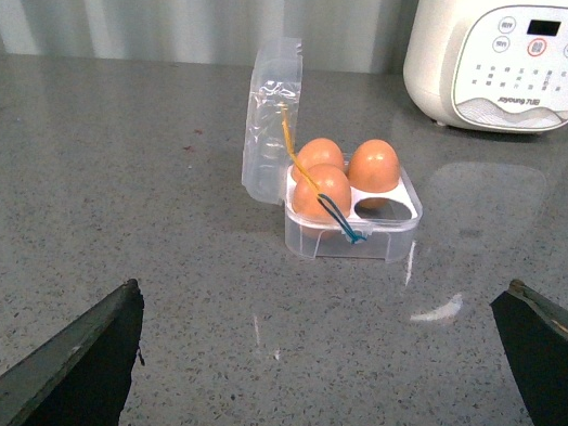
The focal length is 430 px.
Distance of the surface at [169, 309] relative to the surface at [315, 239]? In meters, please. Tell me briefly.
Straight-line distance, the surface at [315, 239] to the surface at [169, 309]: 0.111 m.
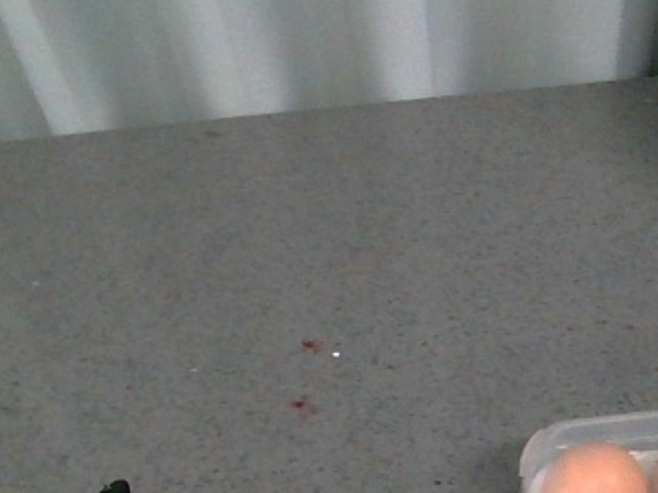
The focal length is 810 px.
Distance of the surface at [502, 205] relative to the surface at [557, 299]? In meters, please. Tell me briefly.
Straight-line distance, the surface at [557, 299] to the surface at [502, 205]: 0.107 m.
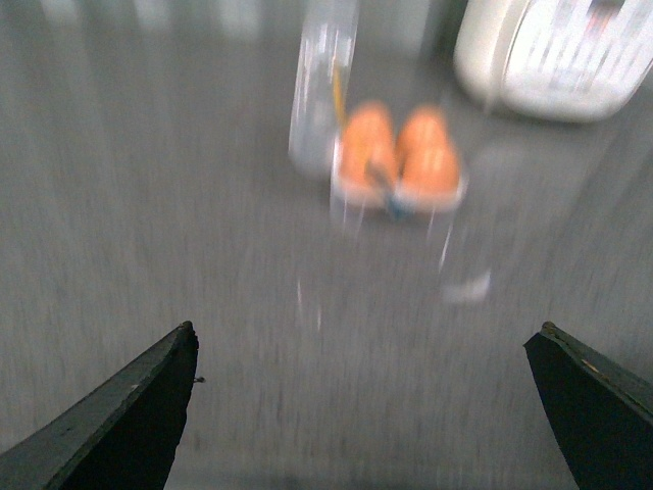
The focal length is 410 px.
Distance of the surface at [357, 179] relative to the surface at [73, 438]? In meters, please. Tell me briefly.
Straight-line distance, the surface at [73, 438] to the surface at [357, 179]: 0.227 m.
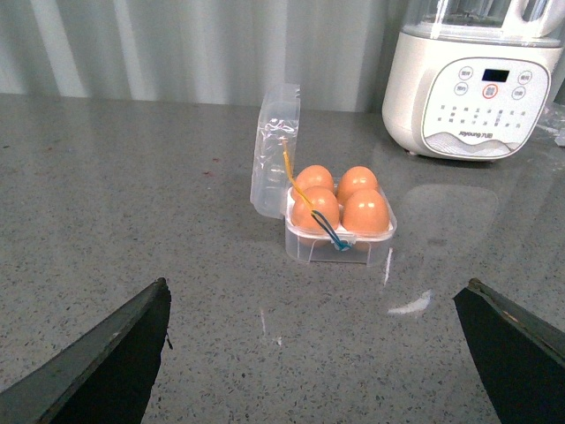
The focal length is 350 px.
Distance of the surface at [549, 28] relative to the surface at [336, 363]? In meters, please. Tell me briefly.
Straight-line distance, the surface at [336, 363] to the surface at [549, 28]: 0.513 m.
